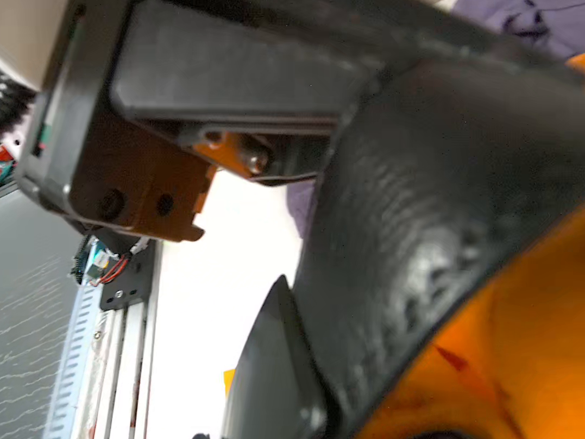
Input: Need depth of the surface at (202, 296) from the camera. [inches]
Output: 15.9in
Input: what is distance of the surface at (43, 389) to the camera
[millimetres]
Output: 384mm
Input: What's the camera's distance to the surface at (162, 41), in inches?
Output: 2.9in
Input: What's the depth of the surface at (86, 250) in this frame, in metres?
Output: 0.505m
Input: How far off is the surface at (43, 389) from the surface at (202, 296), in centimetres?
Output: 21.9cm
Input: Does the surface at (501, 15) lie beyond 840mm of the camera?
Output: No
